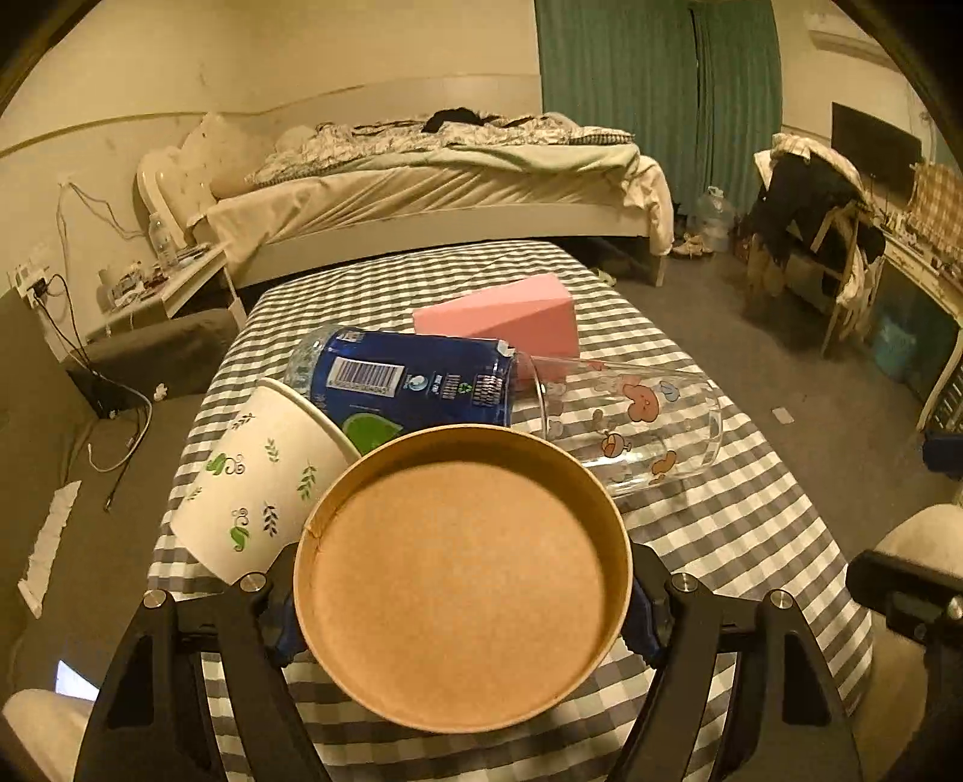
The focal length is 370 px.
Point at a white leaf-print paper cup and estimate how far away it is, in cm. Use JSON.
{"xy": [278, 455], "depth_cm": 13.2}
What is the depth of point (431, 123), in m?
1.416
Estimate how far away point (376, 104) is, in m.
1.837
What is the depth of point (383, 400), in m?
0.153
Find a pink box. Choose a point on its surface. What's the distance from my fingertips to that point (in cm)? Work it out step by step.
Where the fingertips would meet: at (467, 509), depth ≈ 13.1 cm
Pink box: at (529, 313), depth ≈ 20.4 cm
Ahead = object depth − fingertip depth = 20.4 − 13.1 = 7.3 cm
Right of the fingertips ≈ 3.6 cm
Down from the fingertips ≈ -9.2 cm
Total distance = √(ahead² + right² + down²) = √(7.3² + 3.6² + (-9.2)²) = 12.3 cm
